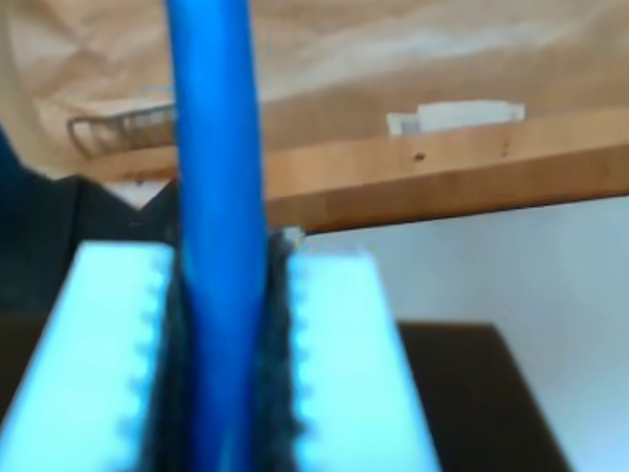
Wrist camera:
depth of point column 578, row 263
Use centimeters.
About 207.4 centimeters.
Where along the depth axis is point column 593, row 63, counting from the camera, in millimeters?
About 577 millimeters.
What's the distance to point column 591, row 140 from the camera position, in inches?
About 30.4 inches.
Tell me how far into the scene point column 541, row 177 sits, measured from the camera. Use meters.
About 2.111 meters.
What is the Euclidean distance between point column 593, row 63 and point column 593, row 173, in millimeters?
About 1573 millimeters.
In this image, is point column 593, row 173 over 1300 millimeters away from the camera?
Yes.
